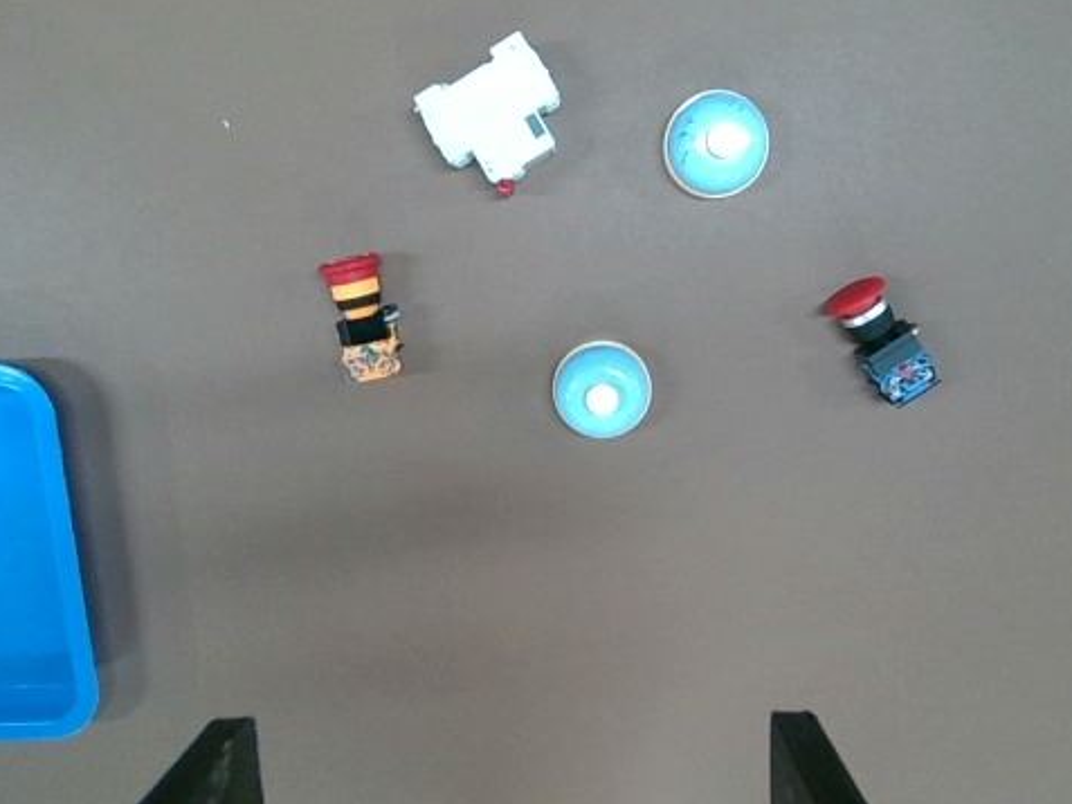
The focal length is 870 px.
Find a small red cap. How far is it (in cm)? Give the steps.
Location: (859, 297)
Endpoints: (832, 314), (883, 281)
Size in pixels = √((883 - 832)² + (314 - 281)²) = 61 px
Real size ≈ 3.6 cm
Depth = focal length · real size / size in pixels = 870 · 3.6 / 61 = 51.3 cm
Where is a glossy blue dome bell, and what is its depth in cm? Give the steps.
Location: (718, 140)
Endpoints: (715, 90), (715, 196)
Size in pixels = 196 - 90 = 106 px
Real size ≈ 6.1 cm
Depth = focal length · real size / size in pixels = 870 · 6.1 / 106 = 50.1 cm
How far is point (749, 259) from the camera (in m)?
0.554
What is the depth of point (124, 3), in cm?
52.7
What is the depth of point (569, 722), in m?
0.621
